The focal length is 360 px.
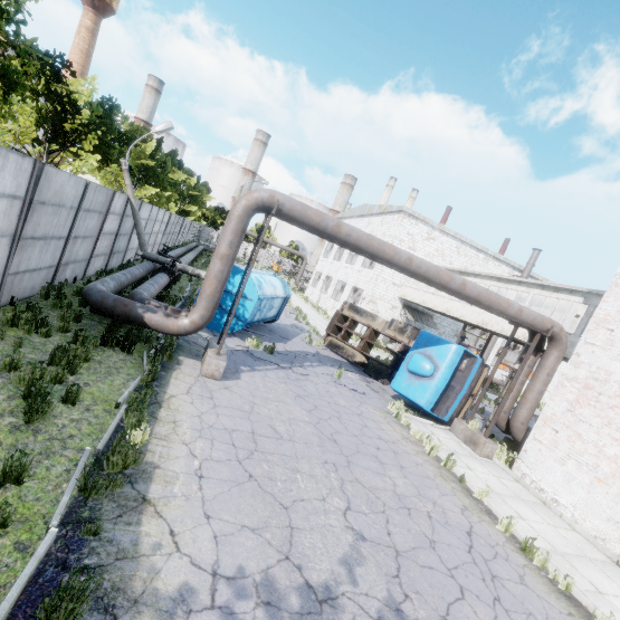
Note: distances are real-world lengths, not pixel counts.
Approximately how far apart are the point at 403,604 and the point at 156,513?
367cm

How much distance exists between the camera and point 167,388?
8232 millimetres

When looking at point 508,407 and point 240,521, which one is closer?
point 240,521

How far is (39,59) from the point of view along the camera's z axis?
17.5m

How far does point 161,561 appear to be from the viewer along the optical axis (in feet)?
13.4

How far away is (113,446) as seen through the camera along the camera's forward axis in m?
5.17

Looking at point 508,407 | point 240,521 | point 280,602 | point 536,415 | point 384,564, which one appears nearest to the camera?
point 280,602

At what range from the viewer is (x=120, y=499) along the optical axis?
4.69m

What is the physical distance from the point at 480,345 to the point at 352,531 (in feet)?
86.6

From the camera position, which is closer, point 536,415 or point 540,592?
point 540,592

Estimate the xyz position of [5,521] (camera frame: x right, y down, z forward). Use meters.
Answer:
(-3.28, 2.28, 3.71)

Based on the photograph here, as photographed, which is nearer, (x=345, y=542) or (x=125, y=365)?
(x=345, y=542)

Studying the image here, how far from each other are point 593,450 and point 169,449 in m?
11.4

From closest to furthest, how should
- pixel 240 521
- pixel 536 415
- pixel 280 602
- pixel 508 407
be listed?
pixel 280 602
pixel 240 521
pixel 508 407
pixel 536 415

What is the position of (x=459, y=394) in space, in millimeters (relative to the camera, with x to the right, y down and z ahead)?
(5924, 3390, 14229)

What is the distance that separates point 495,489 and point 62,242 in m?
14.8

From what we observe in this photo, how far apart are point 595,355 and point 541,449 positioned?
11.1ft

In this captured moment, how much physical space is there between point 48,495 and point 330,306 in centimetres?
3407

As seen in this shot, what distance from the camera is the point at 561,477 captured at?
10773 mm

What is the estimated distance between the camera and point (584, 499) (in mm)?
10034

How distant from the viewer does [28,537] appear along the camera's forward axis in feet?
12.3

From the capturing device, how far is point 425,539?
21.8 feet

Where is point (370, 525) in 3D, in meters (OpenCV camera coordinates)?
(1.08, 3.89, 6.35)
